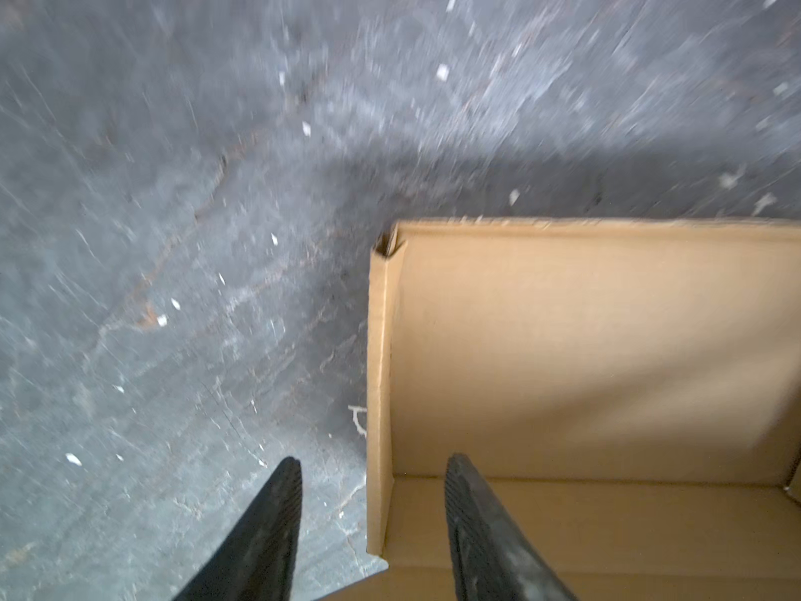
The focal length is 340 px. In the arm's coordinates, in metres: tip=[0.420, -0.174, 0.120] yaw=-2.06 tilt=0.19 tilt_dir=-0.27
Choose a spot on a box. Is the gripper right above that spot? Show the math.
Box: at (629, 361)
Going straight down, the gripper lands at: (377, 320)
Gap right in the picture ~ 0.154 m
Gap up in the picture ~ -0.026 m
Picture right, in the arm's axes = (cos(yaw), sin(yaw)) = (cos(-2.06), sin(-2.06)) = (-0.470, -0.883)
Picture up, in the arm's axes = (-sin(yaw), cos(yaw)) = (0.883, -0.470)
Move = gap right * picture right + gap up * picture up = 0.154 * (-0.470, -0.883) + (-0.026) * (0.883, -0.470) = (-0.095, -0.124) m
Goal = tip + move = (0.420, -0.174) + (-0.095, -0.124) = (0.325, -0.298) m
Length of the move = sqrt((-0.095)**2 + (-0.124)**2) = 0.156 m
Lined up (within 0.02 m)? 0.156 >= 0.02, so no
